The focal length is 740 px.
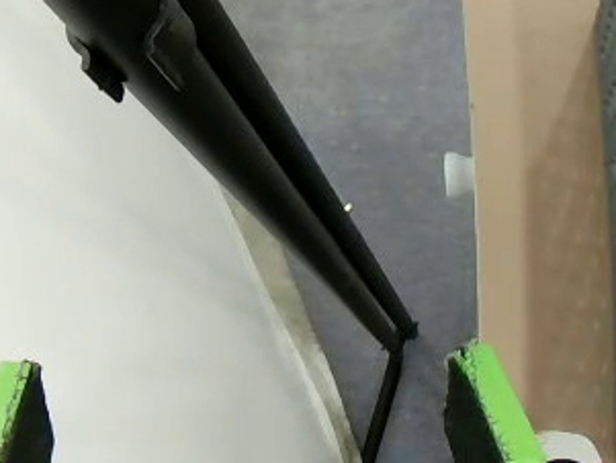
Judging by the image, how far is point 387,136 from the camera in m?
1.366

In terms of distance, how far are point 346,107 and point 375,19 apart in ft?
0.647

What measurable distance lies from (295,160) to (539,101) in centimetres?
14.5

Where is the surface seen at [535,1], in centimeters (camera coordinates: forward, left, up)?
(42.7, -14.1, 13.9)

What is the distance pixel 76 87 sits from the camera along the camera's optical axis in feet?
2.812

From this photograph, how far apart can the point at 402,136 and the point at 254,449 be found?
2.372ft

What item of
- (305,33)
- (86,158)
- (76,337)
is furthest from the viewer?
(305,33)

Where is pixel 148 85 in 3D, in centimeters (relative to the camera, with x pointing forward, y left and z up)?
(21.8, 4.8, 4.4)

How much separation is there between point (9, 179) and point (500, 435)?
1.740 ft

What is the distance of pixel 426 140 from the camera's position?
1.349 meters

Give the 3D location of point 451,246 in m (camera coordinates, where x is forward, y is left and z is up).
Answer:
(1.292, -0.251, -0.029)

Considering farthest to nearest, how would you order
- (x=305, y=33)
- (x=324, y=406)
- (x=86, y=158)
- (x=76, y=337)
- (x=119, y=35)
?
(x=305, y=33) → (x=324, y=406) → (x=86, y=158) → (x=76, y=337) → (x=119, y=35)

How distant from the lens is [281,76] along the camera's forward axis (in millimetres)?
1439

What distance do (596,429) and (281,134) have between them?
227 millimetres

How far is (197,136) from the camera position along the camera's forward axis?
0.874 ft

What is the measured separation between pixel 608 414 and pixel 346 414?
928 millimetres

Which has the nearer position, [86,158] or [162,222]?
[86,158]

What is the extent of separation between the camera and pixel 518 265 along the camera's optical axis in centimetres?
39.2

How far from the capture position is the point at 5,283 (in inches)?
19.00

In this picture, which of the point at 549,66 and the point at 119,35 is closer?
the point at 119,35

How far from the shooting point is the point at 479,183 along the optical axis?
40.5 centimetres

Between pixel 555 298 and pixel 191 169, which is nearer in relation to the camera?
pixel 555 298

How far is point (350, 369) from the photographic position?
128.5 centimetres
